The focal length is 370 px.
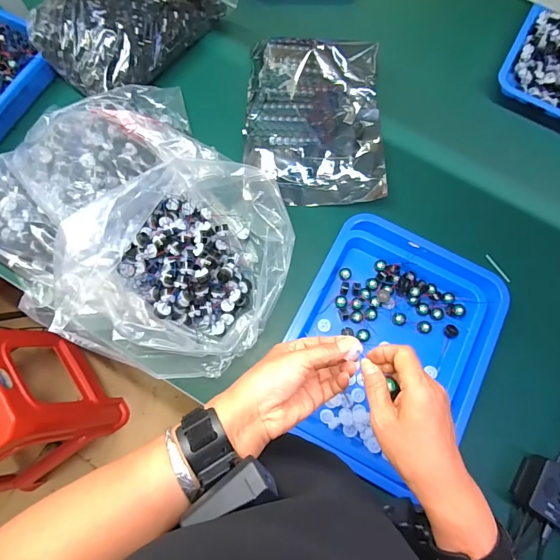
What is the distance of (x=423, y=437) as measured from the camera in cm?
30.2

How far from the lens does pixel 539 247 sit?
0.676 metres

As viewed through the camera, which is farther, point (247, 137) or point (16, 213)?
point (247, 137)

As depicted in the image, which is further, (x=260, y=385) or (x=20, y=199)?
(x=20, y=199)

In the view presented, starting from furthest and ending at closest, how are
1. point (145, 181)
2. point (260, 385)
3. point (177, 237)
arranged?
point (177, 237) → point (145, 181) → point (260, 385)

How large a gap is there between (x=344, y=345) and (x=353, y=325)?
0.258 meters

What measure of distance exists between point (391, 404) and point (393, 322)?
29.4 centimetres

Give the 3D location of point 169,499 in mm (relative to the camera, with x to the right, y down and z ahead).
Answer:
(-83, 164, 275)

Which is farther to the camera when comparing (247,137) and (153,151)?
(247,137)

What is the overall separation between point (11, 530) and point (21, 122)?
0.749 metres

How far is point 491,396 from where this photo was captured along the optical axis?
648 millimetres

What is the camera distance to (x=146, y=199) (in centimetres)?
48.6

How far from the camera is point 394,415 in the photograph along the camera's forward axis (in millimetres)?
319

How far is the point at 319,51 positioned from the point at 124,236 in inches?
20.26

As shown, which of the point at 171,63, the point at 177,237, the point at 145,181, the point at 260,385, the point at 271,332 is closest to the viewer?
the point at 260,385

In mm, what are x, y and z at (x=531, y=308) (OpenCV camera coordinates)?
(462, 52, 677)

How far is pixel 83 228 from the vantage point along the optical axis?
462 mm

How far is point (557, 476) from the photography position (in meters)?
0.523

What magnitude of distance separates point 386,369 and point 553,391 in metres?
0.445

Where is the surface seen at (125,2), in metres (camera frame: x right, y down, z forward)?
(-0.277, -0.500, 0.664)

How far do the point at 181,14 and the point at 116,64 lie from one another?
0.162m

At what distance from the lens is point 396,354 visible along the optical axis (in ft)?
1.140

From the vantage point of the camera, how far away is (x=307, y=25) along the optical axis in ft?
2.737
